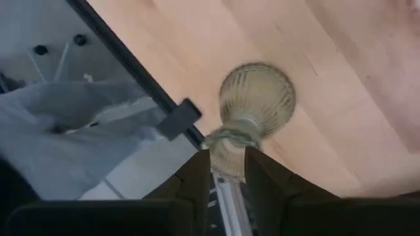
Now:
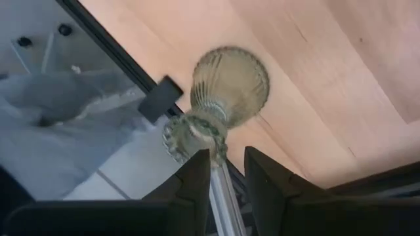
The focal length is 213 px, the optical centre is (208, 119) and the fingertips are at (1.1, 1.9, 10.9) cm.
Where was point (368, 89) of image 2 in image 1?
[375, 120]
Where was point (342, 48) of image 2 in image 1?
[351, 83]
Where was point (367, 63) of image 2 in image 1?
[373, 98]
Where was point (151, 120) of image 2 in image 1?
[168, 136]
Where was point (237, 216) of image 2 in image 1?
[246, 224]
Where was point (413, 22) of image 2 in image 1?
[414, 66]
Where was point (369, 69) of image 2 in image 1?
[376, 103]
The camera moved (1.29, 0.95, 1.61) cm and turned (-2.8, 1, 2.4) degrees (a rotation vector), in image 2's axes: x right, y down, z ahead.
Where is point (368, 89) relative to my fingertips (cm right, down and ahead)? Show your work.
Same point in image 1: (375, 120)
Lens distortion: small
Without the rotation = (375, 120) rotated by (2.8, -1, -2.4) degrees = (369, 103)
Shift in y = 103 - 89 = 14 px
Pixels from centre = 103 - 119 = -16 px
Depth = (focal length * move down - pixels from centre * move ahead) / shift = (213 * 0.95 - (-16) * 1.61) / 14 = (202.35 - (-25.76)) / 14 = 228.11 / 14 = 16.3 cm
Right of the camera: about 12.4 cm
Down from the camera: about -2.3 cm
Offset = (right, down, depth) - fingertips = (12.4, -2.3, 16.3) - (1.1, 1.9, 10.9) = (11.3, -4.2, 5.4) cm
Between the fingers? no
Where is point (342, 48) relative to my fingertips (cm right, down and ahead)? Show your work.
Same point in image 1: (351, 83)
Lens distortion: small
Without the rotation = (351, 83) rotated by (2.8, -1, -2.4) degrees = (345, 67)
Shift in y = 67 - 48 = 19 px
Pixels from centre = 67 - 119 = -52 px
Depth = (focal length * move down - pixels from centre * move ahead) / shift = (213 * 0.95 - (-52) * 1.61) / 19 = (202.35 - (-83.72)) / 19 = 286.07 / 19 = 15.1 cm
Right of the camera = (x - centre x) * depth / focal length = (342 - 208) * 15.1 / 213 = 9.5 cm
Down from the camera = (y - centre y) * depth / focal length = (48 - 119) * 15.1 / 213 = -5.0 cm
Offset = (right, down, depth) - fingertips = (9.5, -5.0, 15.1) - (1.1, 1.9, 10.9) = (8.4, -6.9, 4.2) cm
Between the fingers? no
